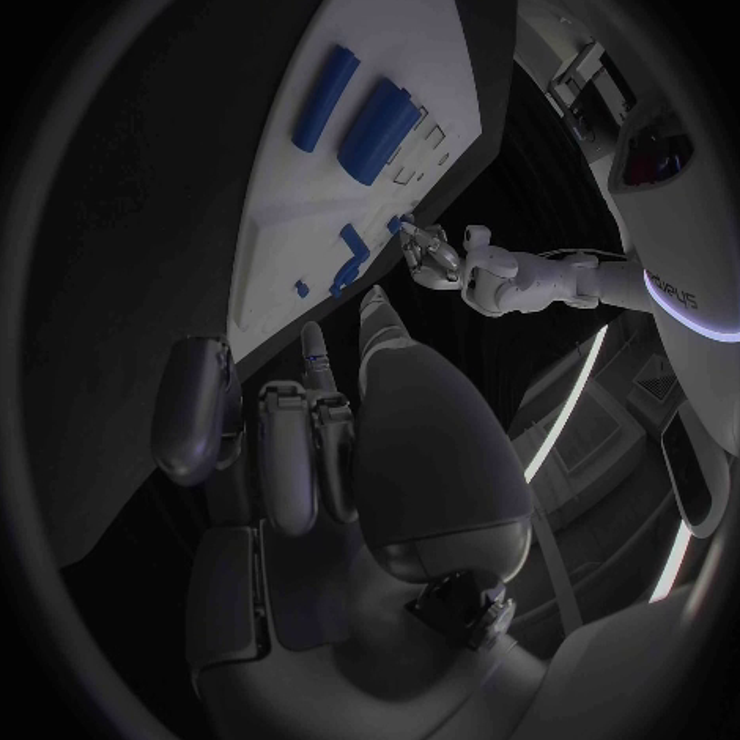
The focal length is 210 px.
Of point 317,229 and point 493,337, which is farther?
point 493,337

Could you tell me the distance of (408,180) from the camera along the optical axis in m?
0.205

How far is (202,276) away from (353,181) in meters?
0.150

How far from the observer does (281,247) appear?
0.501 feet

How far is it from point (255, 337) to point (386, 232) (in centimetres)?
27.7

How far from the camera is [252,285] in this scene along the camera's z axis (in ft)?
0.517

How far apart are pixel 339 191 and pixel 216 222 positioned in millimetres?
114

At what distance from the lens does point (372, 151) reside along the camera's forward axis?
0.380 feet

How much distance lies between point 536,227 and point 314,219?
141.9 centimetres

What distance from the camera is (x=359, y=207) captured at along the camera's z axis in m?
0.202

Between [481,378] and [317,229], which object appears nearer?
[317,229]

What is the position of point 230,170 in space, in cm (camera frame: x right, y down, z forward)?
(-8.0, -9.2, 8.5)

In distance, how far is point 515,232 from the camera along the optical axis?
0.971 metres

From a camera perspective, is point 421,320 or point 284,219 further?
point 421,320

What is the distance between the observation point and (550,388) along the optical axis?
215.5 cm

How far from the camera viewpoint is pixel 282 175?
0.112m

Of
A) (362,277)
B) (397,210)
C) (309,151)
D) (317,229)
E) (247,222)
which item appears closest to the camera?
(309,151)

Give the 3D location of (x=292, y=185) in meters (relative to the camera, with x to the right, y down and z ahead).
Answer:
(-0.056, -0.107, 0.124)

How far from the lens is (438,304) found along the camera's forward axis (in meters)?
1.102

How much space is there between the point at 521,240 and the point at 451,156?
43.76 inches

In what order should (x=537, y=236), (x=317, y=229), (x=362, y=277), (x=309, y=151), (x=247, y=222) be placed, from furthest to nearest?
(x=537, y=236), (x=362, y=277), (x=317, y=229), (x=247, y=222), (x=309, y=151)

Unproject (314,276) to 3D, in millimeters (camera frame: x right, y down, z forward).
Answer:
(-70, -95, 253)

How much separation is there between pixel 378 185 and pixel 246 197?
0.155 meters
